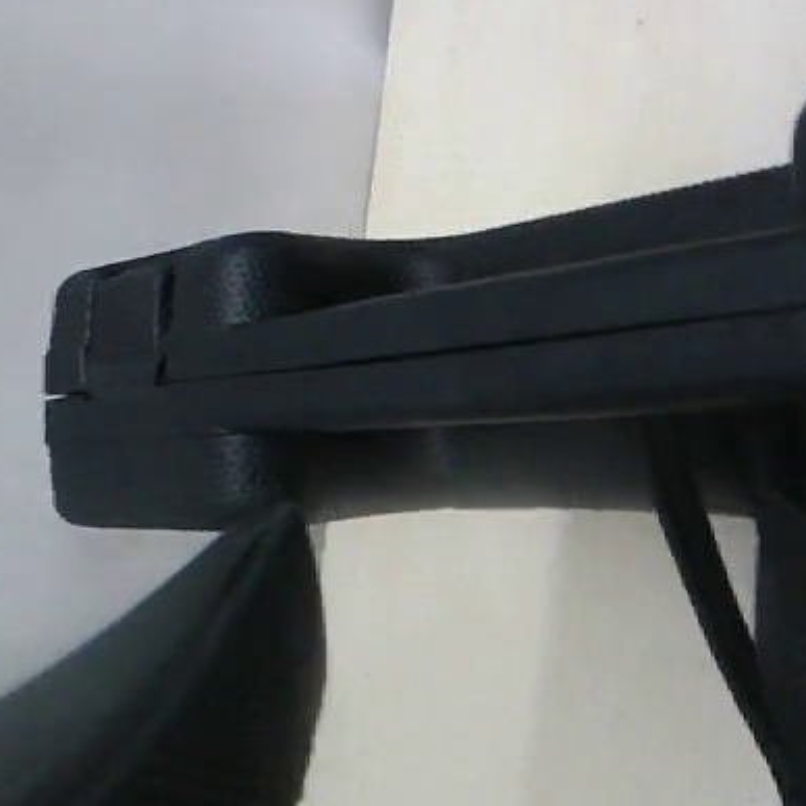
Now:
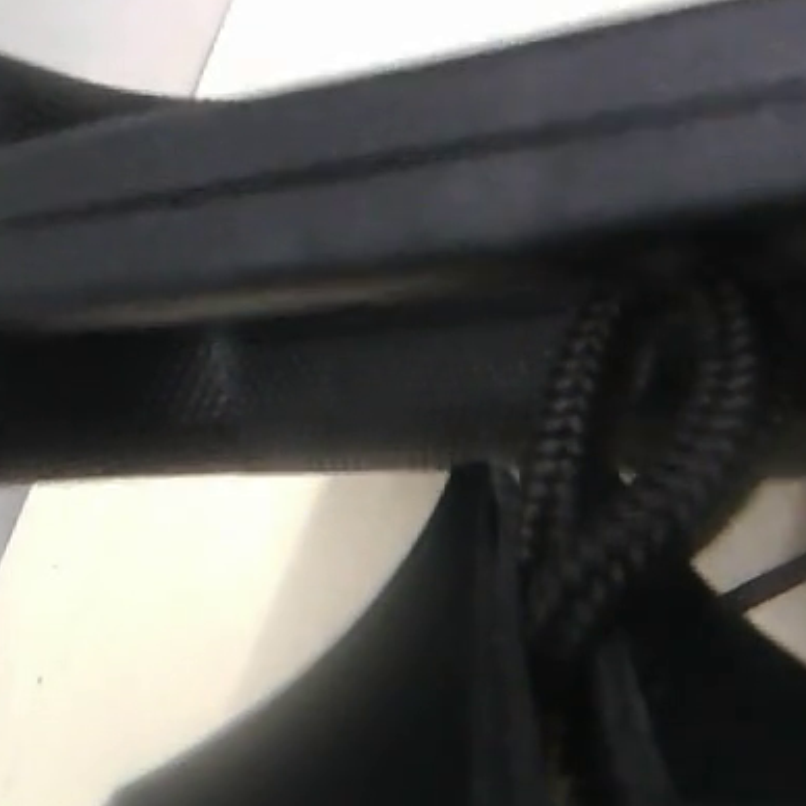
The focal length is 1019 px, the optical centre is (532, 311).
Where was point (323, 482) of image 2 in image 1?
hidden
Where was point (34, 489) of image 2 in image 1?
hidden
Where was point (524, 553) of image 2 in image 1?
on the gripper
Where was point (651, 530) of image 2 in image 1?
moved
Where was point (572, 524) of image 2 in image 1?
on the gripper
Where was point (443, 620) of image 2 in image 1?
on the gripper
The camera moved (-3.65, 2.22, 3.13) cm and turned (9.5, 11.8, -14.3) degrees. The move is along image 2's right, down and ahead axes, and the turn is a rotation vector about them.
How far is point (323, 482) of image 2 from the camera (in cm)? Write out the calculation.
In image 1: hidden, so can't triangulate
Depth by eye ≈ 34.2 cm
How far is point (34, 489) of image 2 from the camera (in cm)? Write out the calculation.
In image 1: hidden, so can't triangulate
Depth by eye ≈ 40.1 cm
